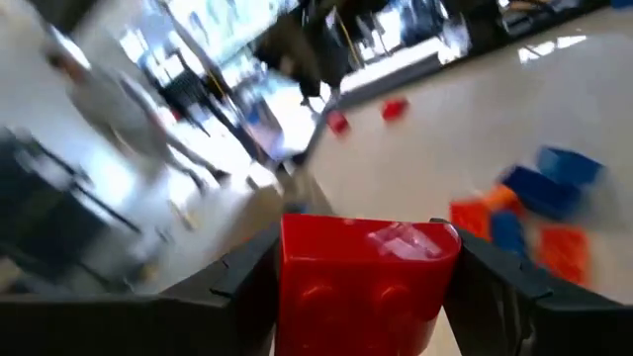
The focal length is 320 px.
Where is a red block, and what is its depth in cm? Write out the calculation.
Location: (368, 267)
Edges: (280, 284), (444, 293)
Apparent span = sqrt((444 - 280)^2 + (293 - 284)^2) = 164 px
Real span: about 3.8 cm
Depth = focal length * real span / apparent span = 320 * 3.8 / 164 = 7.4 cm
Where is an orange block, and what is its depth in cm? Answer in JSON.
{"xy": [564, 250], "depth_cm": 25.1}
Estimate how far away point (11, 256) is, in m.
2.420
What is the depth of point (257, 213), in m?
0.529
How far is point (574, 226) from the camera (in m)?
0.284
